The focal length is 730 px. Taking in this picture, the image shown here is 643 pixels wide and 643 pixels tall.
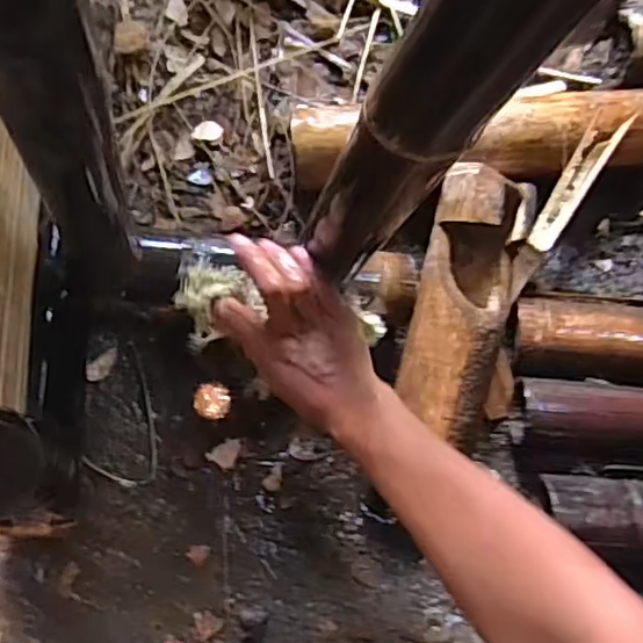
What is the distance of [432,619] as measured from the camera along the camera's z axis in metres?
0.644

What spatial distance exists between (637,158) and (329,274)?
0.353m

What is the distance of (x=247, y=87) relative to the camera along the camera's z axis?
761 mm

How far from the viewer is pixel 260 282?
53.4 cm

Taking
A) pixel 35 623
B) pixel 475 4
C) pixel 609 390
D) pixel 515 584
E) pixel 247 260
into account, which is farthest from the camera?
pixel 609 390

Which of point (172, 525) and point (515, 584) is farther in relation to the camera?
point (172, 525)

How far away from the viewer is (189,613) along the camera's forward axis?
0.626m

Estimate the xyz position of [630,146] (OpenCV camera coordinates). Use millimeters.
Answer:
(285, -162, 692)

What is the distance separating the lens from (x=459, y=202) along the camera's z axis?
0.657 meters

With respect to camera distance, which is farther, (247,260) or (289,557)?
(289,557)

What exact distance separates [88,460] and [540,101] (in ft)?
1.773

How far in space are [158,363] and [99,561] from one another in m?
0.184

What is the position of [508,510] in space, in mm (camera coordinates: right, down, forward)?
(112, 114, 443)

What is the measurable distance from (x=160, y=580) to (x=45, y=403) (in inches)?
7.47

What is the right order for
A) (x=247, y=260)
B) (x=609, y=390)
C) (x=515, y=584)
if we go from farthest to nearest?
1. (x=609, y=390)
2. (x=247, y=260)
3. (x=515, y=584)

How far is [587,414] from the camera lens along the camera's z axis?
2.291 feet

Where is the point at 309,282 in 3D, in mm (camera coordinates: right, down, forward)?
(-10, -29, 545)

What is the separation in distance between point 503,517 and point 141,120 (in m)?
0.527

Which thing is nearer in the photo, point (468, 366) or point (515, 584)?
point (515, 584)

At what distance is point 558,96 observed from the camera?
71.4cm

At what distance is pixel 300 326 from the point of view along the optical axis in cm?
55.4

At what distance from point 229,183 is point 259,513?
0.327 metres

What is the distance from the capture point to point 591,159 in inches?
27.52
